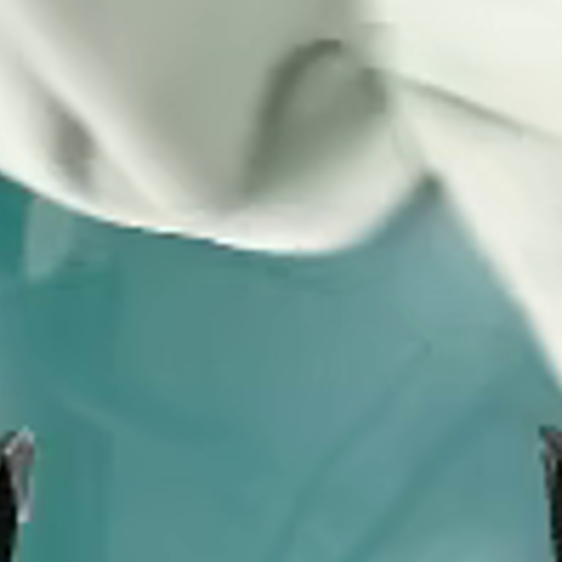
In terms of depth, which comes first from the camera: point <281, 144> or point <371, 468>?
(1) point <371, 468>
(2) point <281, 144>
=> 2
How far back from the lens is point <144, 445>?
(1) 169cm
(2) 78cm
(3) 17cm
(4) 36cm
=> 4
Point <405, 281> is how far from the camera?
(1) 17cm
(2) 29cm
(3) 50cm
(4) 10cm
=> 2
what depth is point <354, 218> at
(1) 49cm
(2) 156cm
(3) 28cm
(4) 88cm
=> 3
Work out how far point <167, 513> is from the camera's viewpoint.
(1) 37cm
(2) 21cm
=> 1
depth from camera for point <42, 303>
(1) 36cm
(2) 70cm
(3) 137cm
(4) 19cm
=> 1
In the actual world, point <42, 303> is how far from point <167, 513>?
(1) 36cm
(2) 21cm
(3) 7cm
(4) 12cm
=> 3
